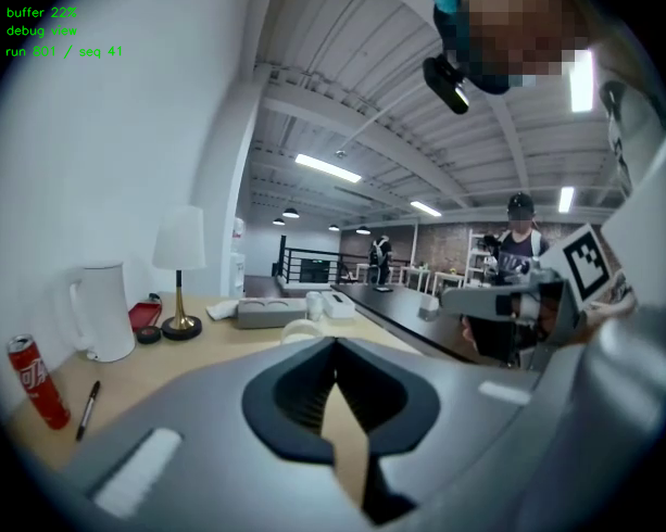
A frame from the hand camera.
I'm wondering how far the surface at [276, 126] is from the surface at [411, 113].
6.7ft
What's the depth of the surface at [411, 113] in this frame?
4.9ft
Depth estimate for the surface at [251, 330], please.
1.6ft
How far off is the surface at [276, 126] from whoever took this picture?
6.7ft
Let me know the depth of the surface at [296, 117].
6.0ft
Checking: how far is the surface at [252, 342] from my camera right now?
1.4ft
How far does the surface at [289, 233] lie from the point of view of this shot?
16.4ft
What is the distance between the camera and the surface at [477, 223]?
11.1ft
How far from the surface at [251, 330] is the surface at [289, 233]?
15.7ft
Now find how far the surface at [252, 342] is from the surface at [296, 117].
9.2ft
